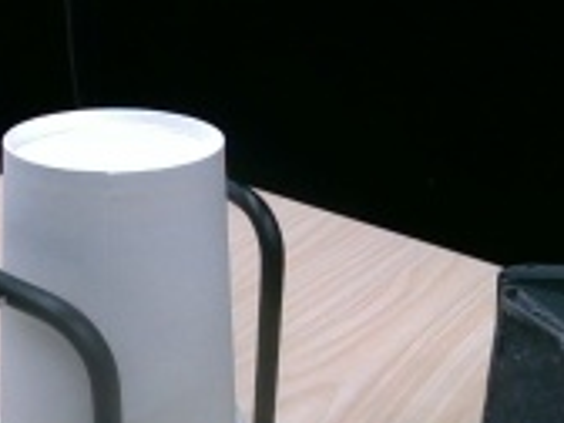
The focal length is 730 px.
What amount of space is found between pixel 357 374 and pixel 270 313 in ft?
0.56

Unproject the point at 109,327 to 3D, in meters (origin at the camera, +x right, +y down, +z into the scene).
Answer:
(-0.040, 0.027, 0.166)

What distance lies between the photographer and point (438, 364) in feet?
1.26

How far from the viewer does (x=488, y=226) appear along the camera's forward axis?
1174mm

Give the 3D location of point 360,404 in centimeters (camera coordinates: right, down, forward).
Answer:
(3.6, 9.0, 34.2)

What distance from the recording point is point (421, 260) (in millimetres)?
503

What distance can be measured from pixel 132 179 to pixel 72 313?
3.2 cm

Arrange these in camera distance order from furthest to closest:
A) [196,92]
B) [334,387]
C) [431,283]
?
[196,92]
[431,283]
[334,387]

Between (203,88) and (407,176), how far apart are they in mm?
444

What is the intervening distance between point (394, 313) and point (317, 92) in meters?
0.90

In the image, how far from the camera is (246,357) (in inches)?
14.56

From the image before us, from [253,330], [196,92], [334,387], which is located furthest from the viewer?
[196,92]

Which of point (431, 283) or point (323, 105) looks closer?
point (431, 283)

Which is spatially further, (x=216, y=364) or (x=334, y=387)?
(x=334, y=387)

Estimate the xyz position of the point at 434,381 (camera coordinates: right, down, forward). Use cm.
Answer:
(7.4, 8.4, 36.7)

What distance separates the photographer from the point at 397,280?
47.0cm

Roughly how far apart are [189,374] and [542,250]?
1.04 meters

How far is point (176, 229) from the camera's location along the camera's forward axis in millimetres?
166

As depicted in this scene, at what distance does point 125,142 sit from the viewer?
0.18 meters

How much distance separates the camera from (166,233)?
164mm

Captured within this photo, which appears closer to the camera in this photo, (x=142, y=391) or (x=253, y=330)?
(x=142, y=391)

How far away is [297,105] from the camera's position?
1.32 metres

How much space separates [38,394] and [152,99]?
1.38 metres
